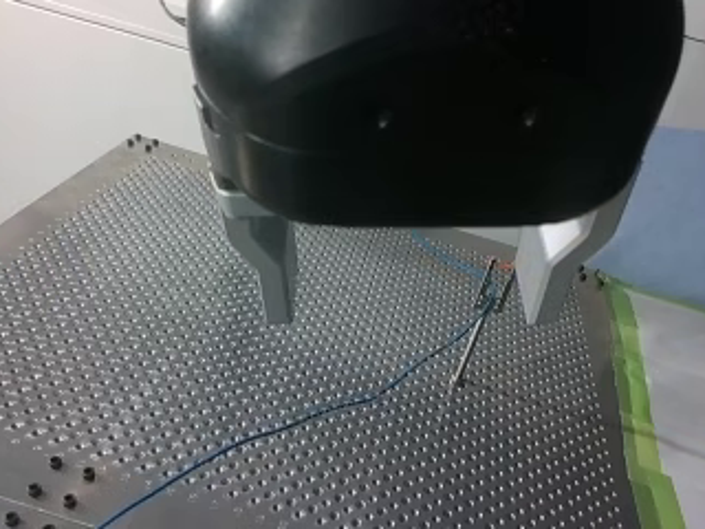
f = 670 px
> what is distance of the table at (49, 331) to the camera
696 mm
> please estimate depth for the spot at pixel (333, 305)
855 mm
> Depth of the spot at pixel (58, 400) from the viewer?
622 mm
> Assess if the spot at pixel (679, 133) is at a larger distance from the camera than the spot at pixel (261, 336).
yes
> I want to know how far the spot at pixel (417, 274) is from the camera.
969 mm
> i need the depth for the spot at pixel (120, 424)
614 mm
